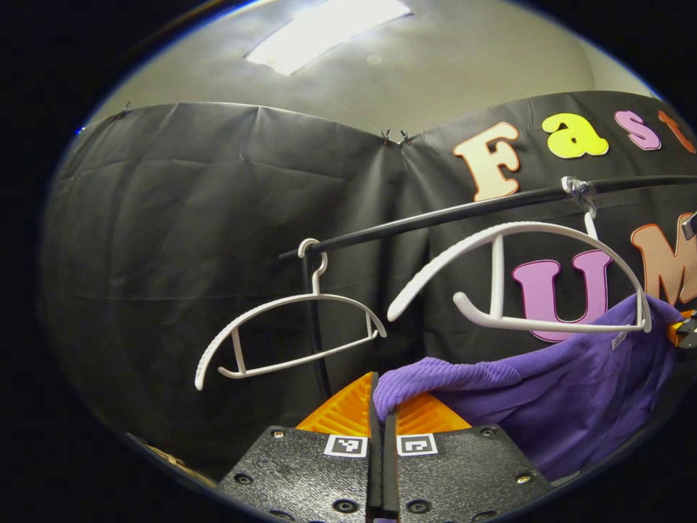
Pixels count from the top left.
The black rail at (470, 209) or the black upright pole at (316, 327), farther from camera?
the black upright pole
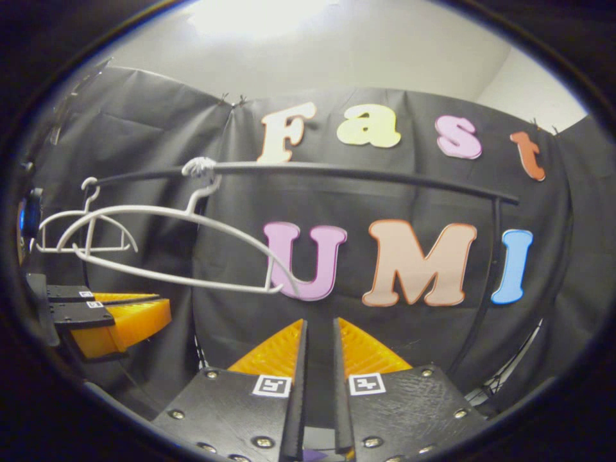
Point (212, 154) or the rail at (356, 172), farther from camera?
point (212, 154)
